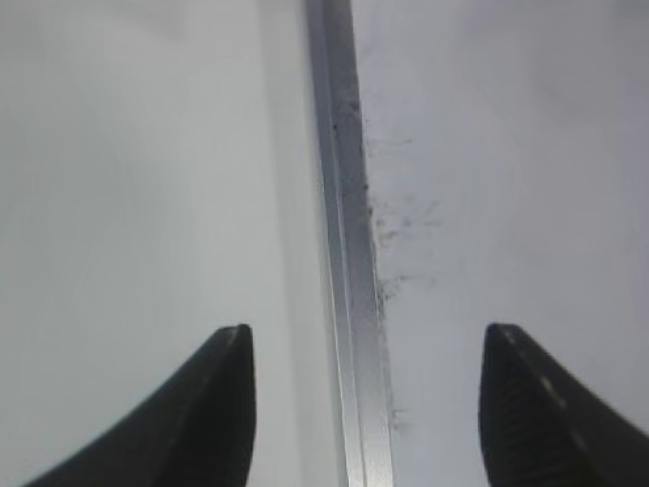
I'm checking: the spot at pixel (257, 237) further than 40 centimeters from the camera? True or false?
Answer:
false
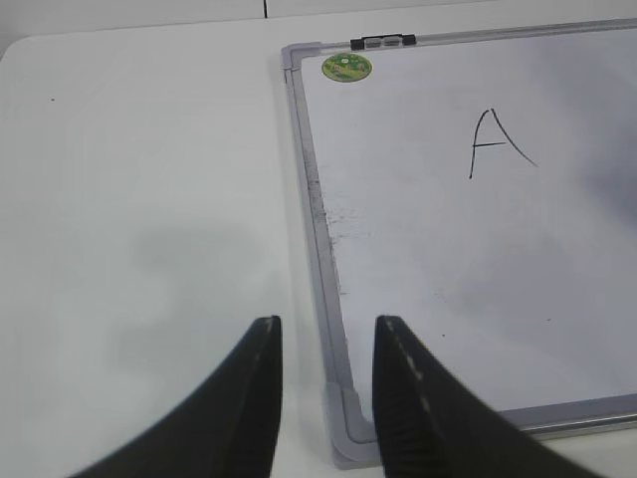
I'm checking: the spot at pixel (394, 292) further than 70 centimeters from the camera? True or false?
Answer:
false
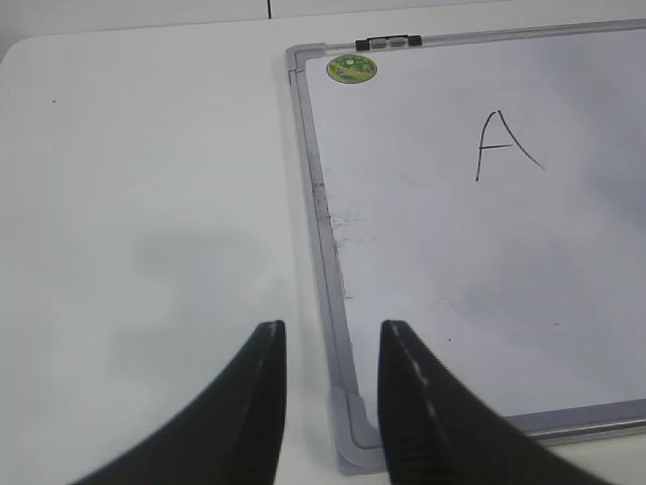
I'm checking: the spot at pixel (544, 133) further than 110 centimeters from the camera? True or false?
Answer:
false
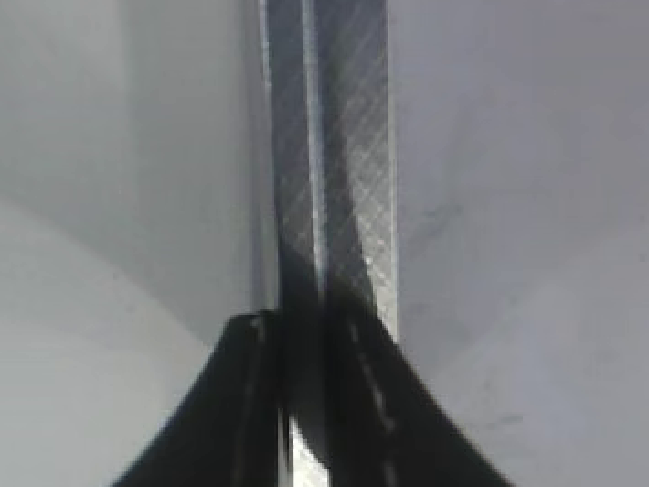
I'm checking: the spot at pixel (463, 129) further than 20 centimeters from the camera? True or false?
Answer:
false
